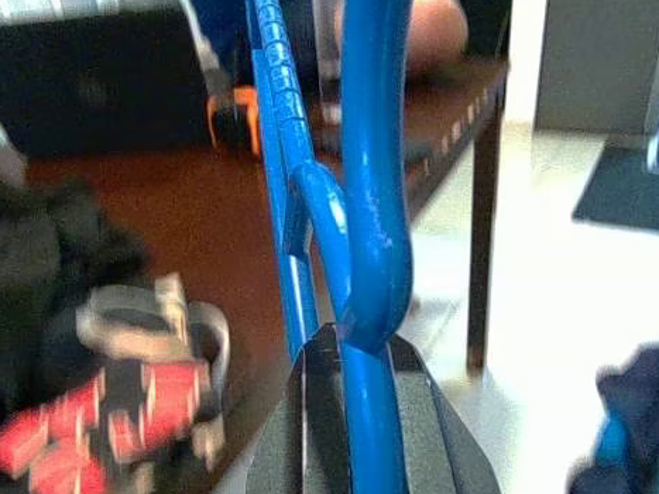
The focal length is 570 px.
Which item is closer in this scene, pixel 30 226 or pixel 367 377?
pixel 367 377

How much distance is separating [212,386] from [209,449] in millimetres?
33

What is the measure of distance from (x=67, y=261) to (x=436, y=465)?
426 mm

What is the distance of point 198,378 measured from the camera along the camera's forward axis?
29.8 centimetres

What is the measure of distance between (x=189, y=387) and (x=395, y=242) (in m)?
0.25

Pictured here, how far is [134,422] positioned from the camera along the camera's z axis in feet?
0.90

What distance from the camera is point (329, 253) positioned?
75 mm

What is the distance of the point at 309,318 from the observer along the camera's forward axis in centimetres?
13.4

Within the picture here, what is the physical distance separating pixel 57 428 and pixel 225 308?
16.7cm

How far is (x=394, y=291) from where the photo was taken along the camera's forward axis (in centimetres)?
6.2

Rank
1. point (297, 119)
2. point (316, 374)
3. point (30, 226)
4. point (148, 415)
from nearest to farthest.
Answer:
point (316, 374)
point (297, 119)
point (148, 415)
point (30, 226)

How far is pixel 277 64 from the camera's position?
0.497 ft

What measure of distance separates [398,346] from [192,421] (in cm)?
22.5

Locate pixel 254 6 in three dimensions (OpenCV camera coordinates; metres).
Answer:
(-0.024, -0.076, 0.177)

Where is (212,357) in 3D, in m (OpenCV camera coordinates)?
(-0.074, 0.069, 0.352)

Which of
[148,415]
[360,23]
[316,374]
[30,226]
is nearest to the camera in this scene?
[360,23]

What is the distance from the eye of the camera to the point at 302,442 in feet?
0.24

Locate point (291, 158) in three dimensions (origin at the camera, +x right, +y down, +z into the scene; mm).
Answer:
(-8, -19, 123)

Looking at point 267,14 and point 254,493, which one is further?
point 267,14

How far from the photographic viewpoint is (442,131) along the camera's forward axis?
69.0 cm

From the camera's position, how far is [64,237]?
488mm

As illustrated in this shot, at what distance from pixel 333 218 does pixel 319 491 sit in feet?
0.11

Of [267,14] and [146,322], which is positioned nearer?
[267,14]
